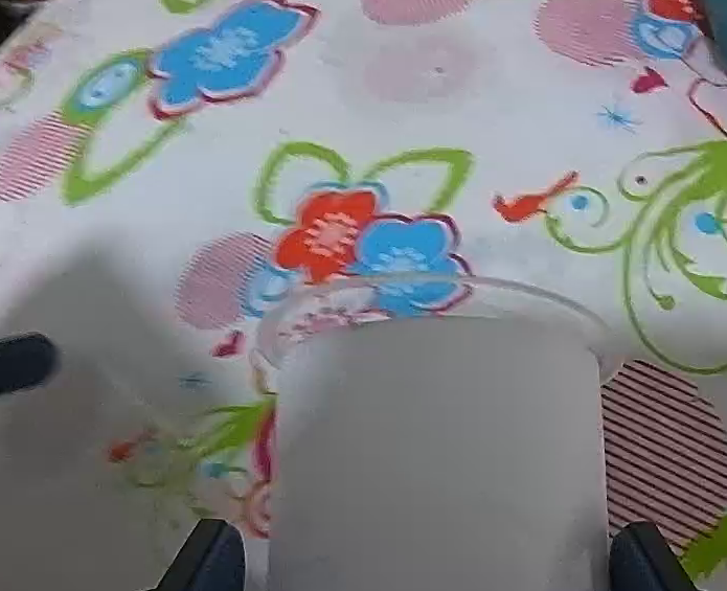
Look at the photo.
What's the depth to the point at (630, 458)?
Roughly 15.0 cm
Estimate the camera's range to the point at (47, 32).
Roughly 37.4 cm
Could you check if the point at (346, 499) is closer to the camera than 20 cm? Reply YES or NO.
YES
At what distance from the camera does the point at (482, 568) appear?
Roughly 10.1 cm
